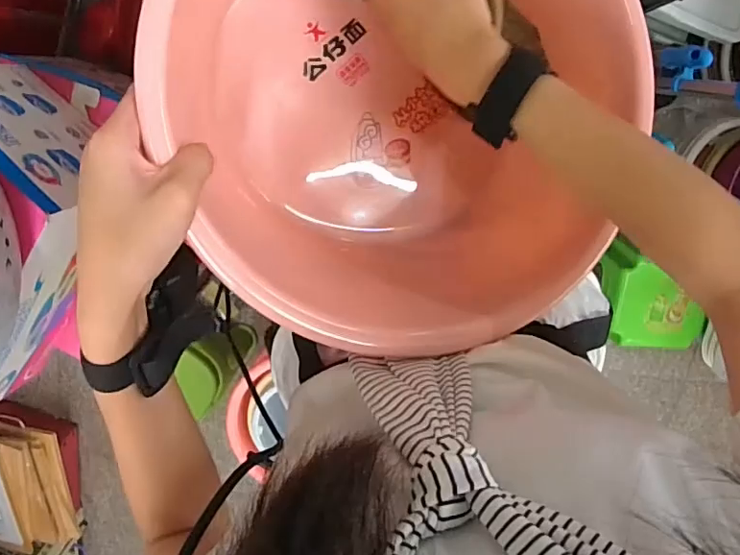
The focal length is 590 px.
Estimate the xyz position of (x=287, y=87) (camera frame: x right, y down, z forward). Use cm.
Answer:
(-6.1, -14.4, 42.8)

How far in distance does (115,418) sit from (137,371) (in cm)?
4.1

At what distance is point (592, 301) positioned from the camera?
45.5 centimetres

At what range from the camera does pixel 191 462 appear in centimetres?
37.2

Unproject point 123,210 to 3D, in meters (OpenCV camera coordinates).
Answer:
(-0.120, -0.032, 0.269)

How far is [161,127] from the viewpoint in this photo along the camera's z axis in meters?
0.29

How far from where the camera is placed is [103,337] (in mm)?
280

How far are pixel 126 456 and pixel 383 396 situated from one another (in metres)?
0.16

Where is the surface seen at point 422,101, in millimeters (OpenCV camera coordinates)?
(45, -142, 464)

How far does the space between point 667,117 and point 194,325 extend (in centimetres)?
90.0

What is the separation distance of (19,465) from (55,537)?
0.28 m

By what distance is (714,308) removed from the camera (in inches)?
11.54

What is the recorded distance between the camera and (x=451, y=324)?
0.38m

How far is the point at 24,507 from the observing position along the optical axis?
132.3cm

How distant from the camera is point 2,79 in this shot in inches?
27.41

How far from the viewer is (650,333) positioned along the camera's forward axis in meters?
1.27
